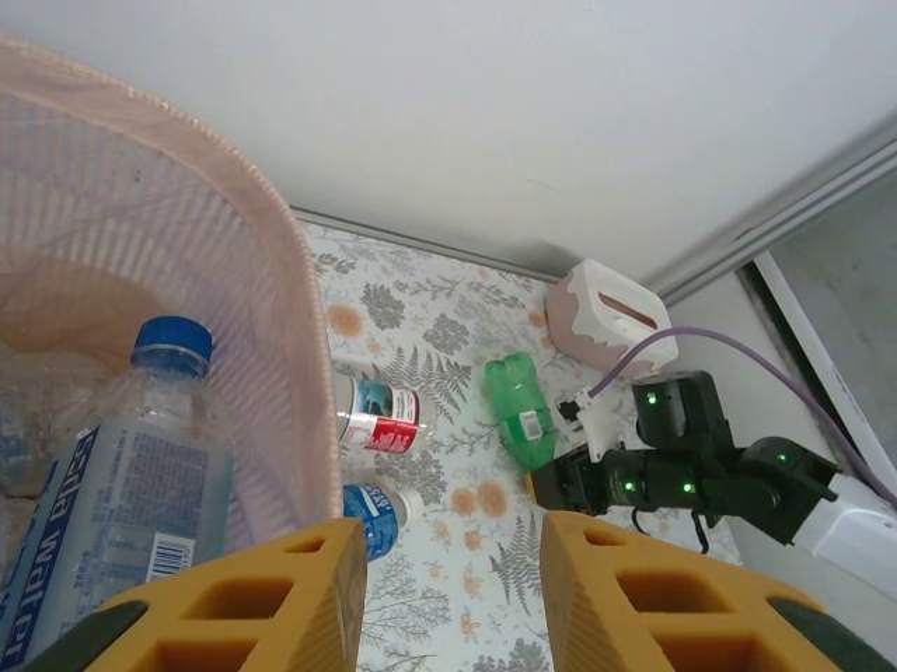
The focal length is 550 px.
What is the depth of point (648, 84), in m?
0.634
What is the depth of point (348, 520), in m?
0.087
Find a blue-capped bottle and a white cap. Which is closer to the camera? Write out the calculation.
Blue-capped bottle: pixel (132, 507), depth ≈ 18.4 cm
White cap: pixel (409, 496), depth ≈ 49.2 cm
Depths: 18.4 < 49.2
Closer to the camera: blue-capped bottle
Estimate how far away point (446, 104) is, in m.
0.594
